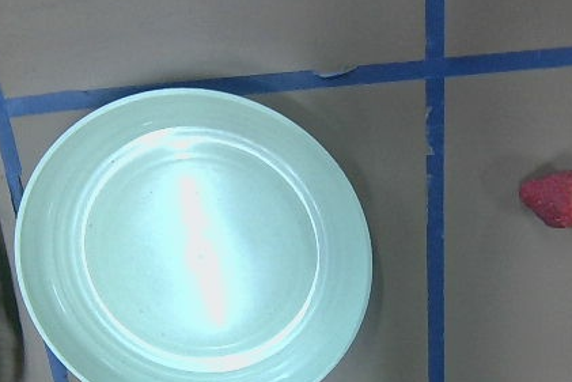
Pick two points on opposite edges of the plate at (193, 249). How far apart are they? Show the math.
True span ≈ 19.5 cm
Edge pixels: (27, 187), (360, 322)
Span in pixels = √((360 − 27)² + (322 − 187)²) = 359 px
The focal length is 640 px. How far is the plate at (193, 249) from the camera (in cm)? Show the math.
Distance = focal length × true span / span in pixels = 640 × 19.5 / 359 = 34.8 cm
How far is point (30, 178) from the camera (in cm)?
35.9
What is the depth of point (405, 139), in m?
0.347
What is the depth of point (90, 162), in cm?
34.0
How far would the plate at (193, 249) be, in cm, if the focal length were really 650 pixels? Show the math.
Distance = focal length × true span / span in pixels = 650 × 19.5 / 359 = 35.3 cm
